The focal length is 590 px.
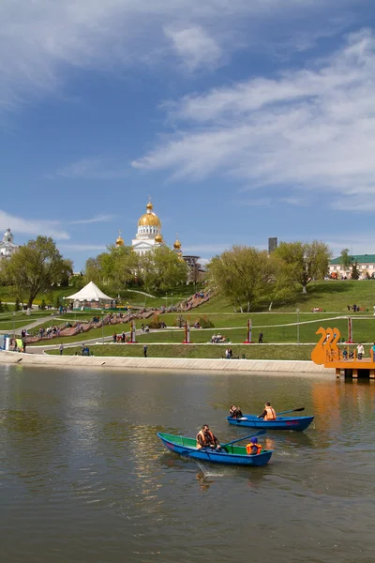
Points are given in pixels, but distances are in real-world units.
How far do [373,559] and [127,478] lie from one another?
30.9 ft

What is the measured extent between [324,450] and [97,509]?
1111 centimetres

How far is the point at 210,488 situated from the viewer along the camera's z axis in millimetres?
20062

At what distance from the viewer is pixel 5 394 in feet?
133

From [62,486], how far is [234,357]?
39.9 metres

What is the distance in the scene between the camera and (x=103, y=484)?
20297 millimetres

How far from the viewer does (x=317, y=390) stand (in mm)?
41875

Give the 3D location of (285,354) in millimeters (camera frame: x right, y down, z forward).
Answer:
(9670, 7172, 57938)

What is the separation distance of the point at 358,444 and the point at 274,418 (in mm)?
4605

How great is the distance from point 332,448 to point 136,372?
1215 inches

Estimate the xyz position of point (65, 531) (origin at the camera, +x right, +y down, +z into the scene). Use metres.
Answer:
(-3.39, 6.92, 16.25)

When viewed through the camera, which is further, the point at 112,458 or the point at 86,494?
the point at 112,458

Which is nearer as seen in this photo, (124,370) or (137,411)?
(137,411)

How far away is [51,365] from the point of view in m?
61.8

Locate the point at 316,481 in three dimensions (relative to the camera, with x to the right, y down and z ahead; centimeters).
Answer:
(451, 700, 2052)

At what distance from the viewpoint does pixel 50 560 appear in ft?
48.0

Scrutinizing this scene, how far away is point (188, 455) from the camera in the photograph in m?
23.3

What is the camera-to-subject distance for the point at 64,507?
18109mm

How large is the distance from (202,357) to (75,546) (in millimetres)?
45717

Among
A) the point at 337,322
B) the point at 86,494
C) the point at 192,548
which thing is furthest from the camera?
the point at 337,322

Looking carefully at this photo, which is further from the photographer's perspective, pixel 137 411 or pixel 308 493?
pixel 137 411

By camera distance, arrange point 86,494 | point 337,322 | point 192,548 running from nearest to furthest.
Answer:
point 192,548
point 86,494
point 337,322

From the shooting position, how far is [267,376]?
165 feet
